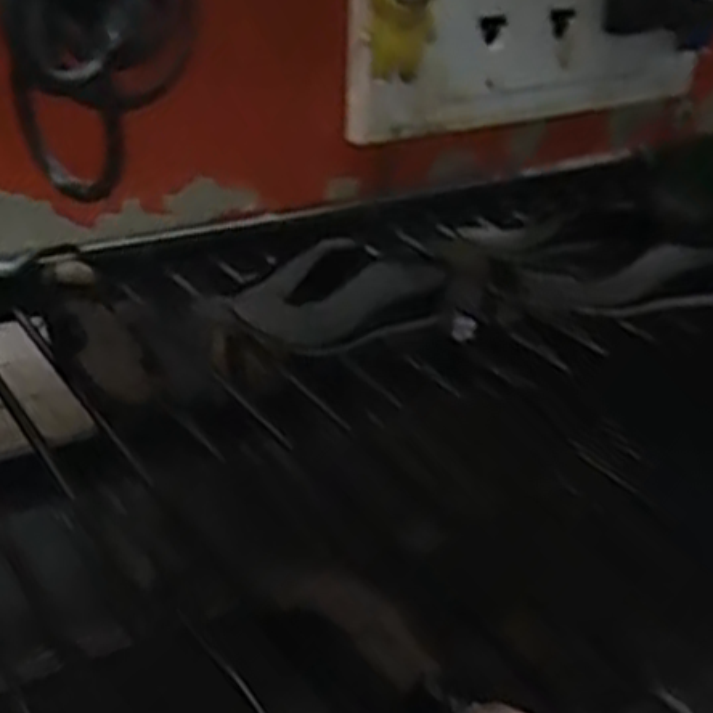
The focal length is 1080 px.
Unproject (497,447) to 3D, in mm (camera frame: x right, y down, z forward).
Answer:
(154, 100, 1191)

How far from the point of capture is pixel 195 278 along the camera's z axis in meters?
1.34

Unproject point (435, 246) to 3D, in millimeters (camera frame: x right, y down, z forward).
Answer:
(104, -144, 1427)

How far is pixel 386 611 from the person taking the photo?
68.6 cm

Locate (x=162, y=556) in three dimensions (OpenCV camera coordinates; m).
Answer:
(-0.212, 0.219, 1.176)

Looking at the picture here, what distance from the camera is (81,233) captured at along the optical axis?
0.846ft

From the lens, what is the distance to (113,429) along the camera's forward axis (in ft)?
3.28

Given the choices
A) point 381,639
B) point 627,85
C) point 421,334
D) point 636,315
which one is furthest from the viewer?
point 636,315

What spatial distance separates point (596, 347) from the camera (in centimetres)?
124.5

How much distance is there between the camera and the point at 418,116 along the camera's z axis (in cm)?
28.1

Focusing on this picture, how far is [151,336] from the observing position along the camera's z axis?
3.894ft

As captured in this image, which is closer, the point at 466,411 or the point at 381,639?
the point at 381,639

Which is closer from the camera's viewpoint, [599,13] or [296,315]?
[599,13]

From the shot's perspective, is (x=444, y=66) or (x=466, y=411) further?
(x=466, y=411)

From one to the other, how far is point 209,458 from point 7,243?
73.7 cm

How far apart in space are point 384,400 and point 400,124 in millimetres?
855

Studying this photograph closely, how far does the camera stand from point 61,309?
106.7 centimetres

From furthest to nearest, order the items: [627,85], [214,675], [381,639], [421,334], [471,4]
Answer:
[421,334], [214,675], [381,639], [627,85], [471,4]

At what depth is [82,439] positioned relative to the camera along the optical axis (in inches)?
48.06

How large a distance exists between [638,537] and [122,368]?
55.8 cm

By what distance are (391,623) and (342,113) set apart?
451mm

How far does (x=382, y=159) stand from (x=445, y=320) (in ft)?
2.84

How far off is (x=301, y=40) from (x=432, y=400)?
0.88 m
